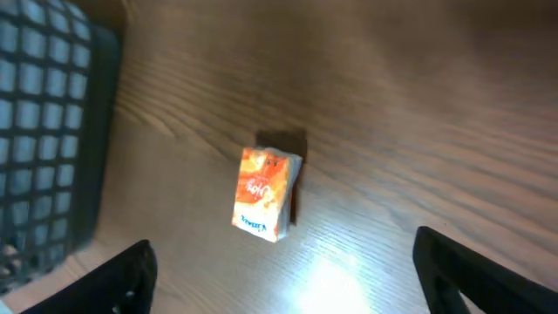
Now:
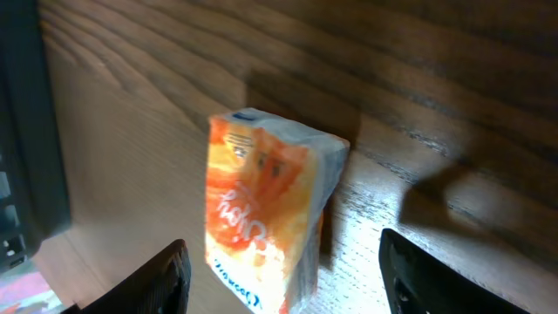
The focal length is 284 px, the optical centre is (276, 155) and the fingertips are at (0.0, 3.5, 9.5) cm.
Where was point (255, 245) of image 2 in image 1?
[265, 197]
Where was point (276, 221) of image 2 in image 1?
[275, 185]
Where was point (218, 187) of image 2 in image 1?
[245, 178]
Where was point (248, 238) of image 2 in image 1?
[261, 195]
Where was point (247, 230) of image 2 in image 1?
[261, 192]
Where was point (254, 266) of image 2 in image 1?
[264, 208]
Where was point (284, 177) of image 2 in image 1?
[278, 167]
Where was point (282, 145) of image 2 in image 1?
[276, 156]
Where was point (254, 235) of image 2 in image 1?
[265, 192]
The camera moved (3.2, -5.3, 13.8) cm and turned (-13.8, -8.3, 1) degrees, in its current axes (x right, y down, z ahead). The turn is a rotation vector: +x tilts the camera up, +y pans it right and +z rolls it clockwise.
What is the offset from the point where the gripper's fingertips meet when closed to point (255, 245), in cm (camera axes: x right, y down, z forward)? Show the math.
Same point in image 1: (265, 197)
Lens distortion: small
With the camera's turn undone = (265, 197) rotated by (13.8, 8.3, -1) degrees = (307, 128)
Shift in y = 128 - 245 = -117 px
Pixels from centre = 128 - 155 = -27 px
Depth = (focal length × move down - pixels from centre × move ahead) / shift = (284 × (-5.3) - (-27) × 13.8) / (-117) = (-1505.2 - (-372.6)) / (-117) = -1132.6 / (-117) = 9.7 cm
Right of the camera = (x - centre x) × depth / focal length = (255 - 276) × 9.7 / 284 = -0.7 cm
Down from the camera = (y - centre y) × depth / focal length = (245 - 155) × 9.7 / 284 = 3.1 cm
From the fingertips = (right, down, depth) - fingertips = (-0.7, 3.1, 9.7) - (0.0, 3.5, 9.5) = (-0.7, -0.4, 0.2) cm
Is that point where the fingertips would close? yes
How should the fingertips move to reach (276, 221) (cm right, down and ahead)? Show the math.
Same point in image 1: (275, 185)
Lens distortion: small
With the camera's turn undone = (275, 185) rotated by (13.8, 8.3, -1) degrees = (317, 116)
Shift in y = 116 - 221 = -105 px
Pixels from centre = 116 - 155 = -39 px
Depth = (focal length × move down - pixels from centre × move ahead) / shift = (284 × (-5.3) - (-39) × 13.8) / (-105) = (-1505.2 - (-538.2)) / (-105) = -967 / (-105) = 9.2 cm
Right of the camera = (x - centre x) × depth / focal length = (276 - 276) × 9.2 / 284 = 0.0 cm
Down from the camera = (y - centre y) × depth / focal length = (221 - 155) × 9.2 / 284 = 2.1 cm
From the fingertips = (right, down, depth) - fingertips = (0.0, 2.1, 9.2) - (0.0, 3.5, 9.5) = (0.0, -1.4, -0.3) cm
Is that point where the fingertips would close? maybe
